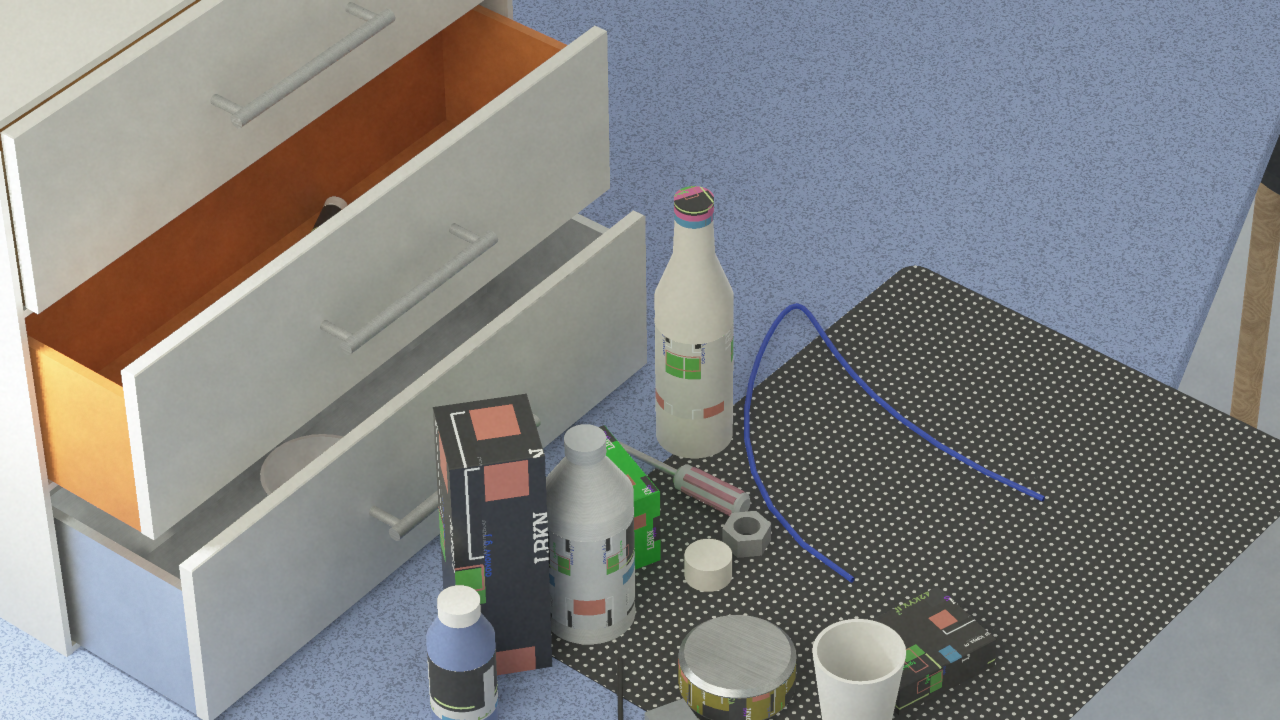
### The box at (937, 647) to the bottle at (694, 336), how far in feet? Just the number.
1.0

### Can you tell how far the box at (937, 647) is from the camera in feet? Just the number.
9.2

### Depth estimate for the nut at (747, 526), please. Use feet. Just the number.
9.6

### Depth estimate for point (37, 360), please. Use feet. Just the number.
8.8

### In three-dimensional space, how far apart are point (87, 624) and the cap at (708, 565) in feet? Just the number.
1.5

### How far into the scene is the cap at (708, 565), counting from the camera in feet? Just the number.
9.4

